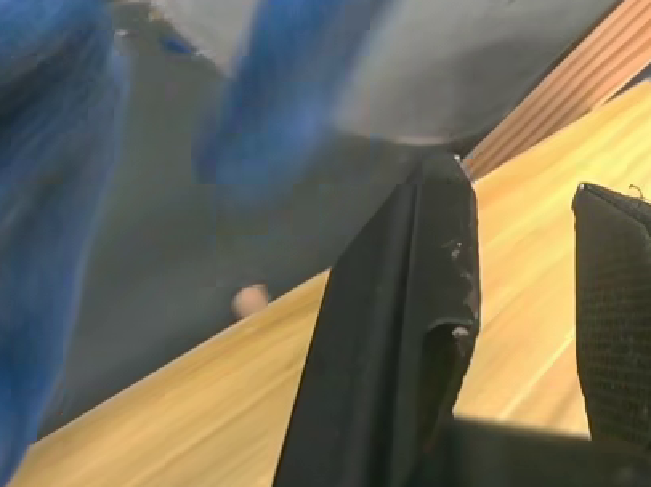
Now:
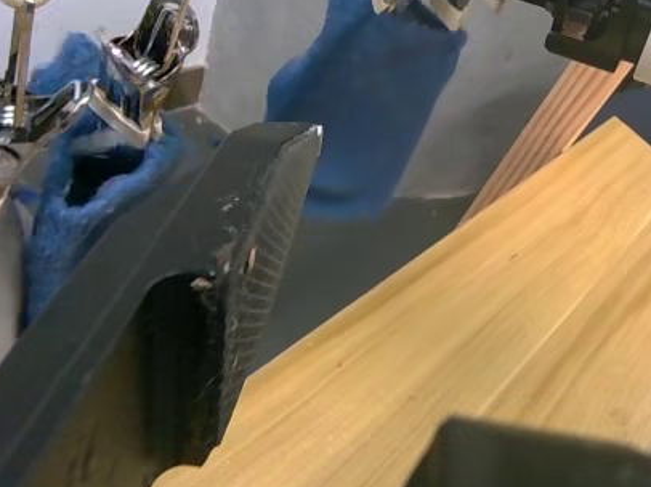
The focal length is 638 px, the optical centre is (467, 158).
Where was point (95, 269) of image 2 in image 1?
on the gripper
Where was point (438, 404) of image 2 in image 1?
hidden
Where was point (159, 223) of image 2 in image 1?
on the gripper
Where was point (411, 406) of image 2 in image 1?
hidden
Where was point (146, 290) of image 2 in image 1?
on the gripper
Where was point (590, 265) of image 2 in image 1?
hidden
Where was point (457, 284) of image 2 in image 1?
hidden
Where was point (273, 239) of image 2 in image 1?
on the gripper
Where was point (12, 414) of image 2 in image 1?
on the gripper
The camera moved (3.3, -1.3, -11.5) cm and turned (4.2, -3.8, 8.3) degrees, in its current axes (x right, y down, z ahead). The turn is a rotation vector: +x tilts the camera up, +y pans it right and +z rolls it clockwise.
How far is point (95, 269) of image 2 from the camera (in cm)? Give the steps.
Match in image 1: it moves with the camera, so can't triangulate
Depth by eye ~ 6.3 cm
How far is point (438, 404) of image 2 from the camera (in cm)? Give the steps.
Match in image 1: hidden, so can't triangulate
Depth by eye ~ 38.1 cm
